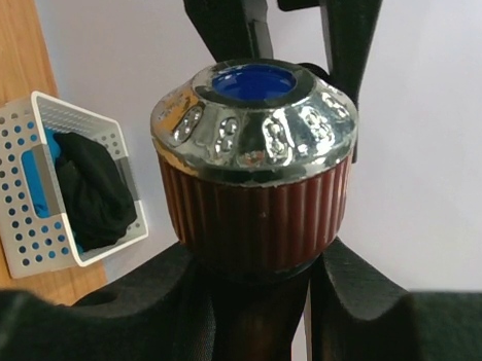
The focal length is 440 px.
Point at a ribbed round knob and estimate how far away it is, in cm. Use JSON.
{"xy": [256, 124], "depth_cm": 7.4}
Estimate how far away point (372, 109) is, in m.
0.804
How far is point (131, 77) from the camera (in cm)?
79.6
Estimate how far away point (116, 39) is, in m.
0.799
